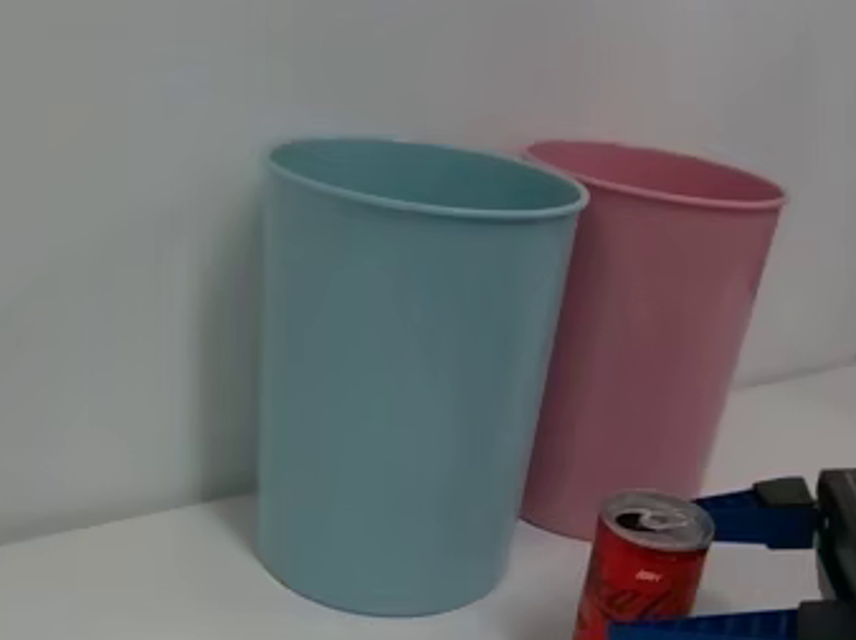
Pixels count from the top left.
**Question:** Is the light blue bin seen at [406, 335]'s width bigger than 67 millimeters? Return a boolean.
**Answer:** True

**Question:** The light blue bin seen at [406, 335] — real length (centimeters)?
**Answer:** 26

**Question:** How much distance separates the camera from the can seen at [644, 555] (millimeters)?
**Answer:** 402

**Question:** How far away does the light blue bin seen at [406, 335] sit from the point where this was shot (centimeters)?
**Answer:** 43

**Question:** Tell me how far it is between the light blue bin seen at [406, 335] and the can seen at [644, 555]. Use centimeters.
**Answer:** 14

